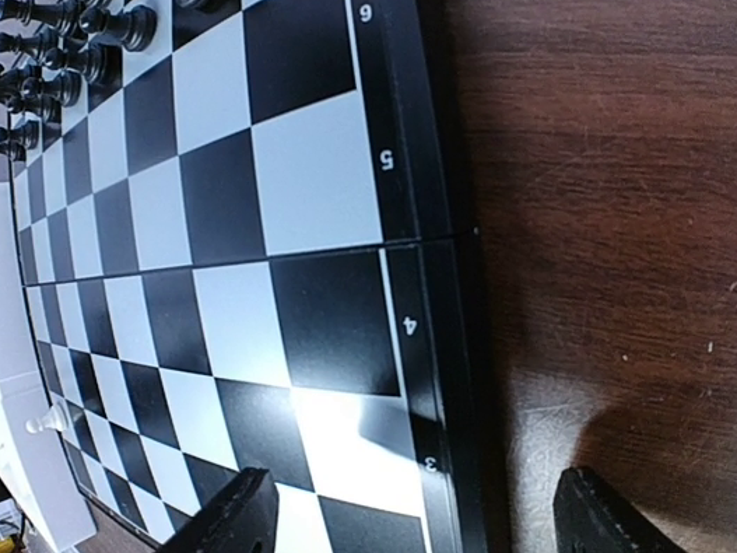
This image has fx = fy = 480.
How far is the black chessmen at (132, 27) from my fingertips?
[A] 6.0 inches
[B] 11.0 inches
[A]
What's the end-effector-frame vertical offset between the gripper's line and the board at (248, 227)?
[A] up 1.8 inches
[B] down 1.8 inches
[A]
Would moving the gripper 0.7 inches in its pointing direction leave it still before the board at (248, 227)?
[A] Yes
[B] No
[A]
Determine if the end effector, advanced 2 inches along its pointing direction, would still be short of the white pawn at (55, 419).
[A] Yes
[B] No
[A]
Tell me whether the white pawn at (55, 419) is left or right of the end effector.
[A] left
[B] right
[A]
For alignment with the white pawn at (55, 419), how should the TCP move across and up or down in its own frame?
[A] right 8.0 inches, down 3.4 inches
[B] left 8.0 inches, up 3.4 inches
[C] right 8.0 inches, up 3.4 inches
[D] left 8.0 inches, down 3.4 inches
[D]
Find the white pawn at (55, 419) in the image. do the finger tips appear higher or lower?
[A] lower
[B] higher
[A]
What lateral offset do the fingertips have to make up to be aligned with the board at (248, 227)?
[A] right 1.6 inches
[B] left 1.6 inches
[B]
